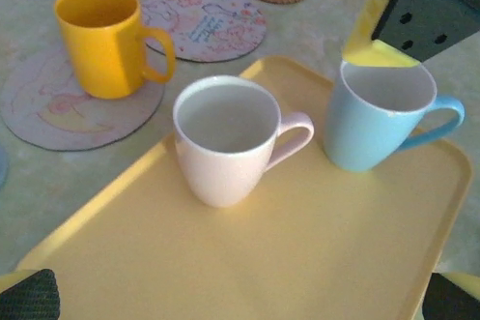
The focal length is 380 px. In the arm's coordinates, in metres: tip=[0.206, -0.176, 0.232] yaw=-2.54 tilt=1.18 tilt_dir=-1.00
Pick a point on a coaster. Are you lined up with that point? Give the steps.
Coaster: pixel (48, 111)
Going straight down, the gripper lands: below the image
Error right in the image ~ -0.196 m
Error up in the image ~ 0.245 m
Image right, in the arm's axes = (cos(yaw), sin(yaw)) = (cos(-2.54), sin(-2.54)) = (-0.824, -0.566)
Image up, in the arm's axes = (-sin(yaw), cos(yaw)) = (0.566, -0.824)
Move = error right * image right + error up * image up = -0.196 * (-0.824, -0.566) + 0.245 * (0.566, -0.824) = (0.300, -0.091) m
Goal = tip + move = (0.206, -0.176) + (0.300, -0.091) = (0.506, -0.267) m
Distance to move = sqrt(0.300**2 + (-0.091)**2) = 0.313 m
Lined up (within 0.02 m)? 0.313 >= 0.02, so no
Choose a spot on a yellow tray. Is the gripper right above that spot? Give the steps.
Yellow tray: pixel (297, 282)
Going straight down, the gripper lands: below the image
Error right in the image ~ 0.061 m
Error up in the image ~ 0.072 m
Image right, in the arm's axes = (cos(yaw), sin(yaw)) = (cos(-2.54), sin(-2.54)) = (-0.824, -0.566)
Image up, in the arm's axes = (-sin(yaw), cos(yaw)) = (0.566, -0.824)
Move = error right * image right + error up * image up = 0.061 * (-0.824, -0.566) + 0.072 * (0.566, -0.824) = (-0.010, -0.094) m
Goal = tip + move = (0.206, -0.176) + (-0.010, -0.094) = (0.196, -0.270) m
Distance to move = sqrt((-0.010)**2 + (-0.094)**2) = 0.095 m
Lined up (within 0.02 m)? 0.095 >= 0.02, so no
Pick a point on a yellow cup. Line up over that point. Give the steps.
Yellow cup: pixel (104, 34)
Going straight down, the gripper lands: below the image
Error right in the image ~ -0.119 m
Error up in the image ~ 0.260 m
Image right, in the arm's axes = (cos(yaw), sin(yaw)) = (cos(-2.54), sin(-2.54)) = (-0.824, -0.566)
Image up, in the arm's axes = (-sin(yaw), cos(yaw)) = (0.566, -0.824)
Move = error right * image right + error up * image up = -0.119 * (-0.824, -0.566) + 0.260 * (0.566, -0.824) = (0.245, -0.147) m
Goal = tip + move = (0.206, -0.176) + (0.245, -0.147) = (0.451, -0.323) m
Distance to move = sqrt(0.245**2 + (-0.147)**2) = 0.286 m
Lined up already (within 0.02 m)? 0.286 >= 0.02, so no
